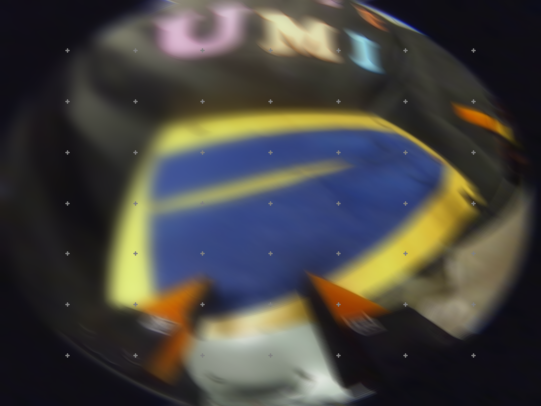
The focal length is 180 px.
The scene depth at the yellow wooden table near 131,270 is six inches.
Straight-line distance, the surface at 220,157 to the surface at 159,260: nine inches.
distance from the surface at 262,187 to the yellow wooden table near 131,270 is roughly eight inches
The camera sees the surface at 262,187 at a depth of ten inches.
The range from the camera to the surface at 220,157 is twelve inches.
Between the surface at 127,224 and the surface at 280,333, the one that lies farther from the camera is the surface at 127,224.
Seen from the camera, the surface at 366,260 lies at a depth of seven inches.
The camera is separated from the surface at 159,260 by six inches.
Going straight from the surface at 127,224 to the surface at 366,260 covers twelve inches.
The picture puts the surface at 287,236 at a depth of eight inches.
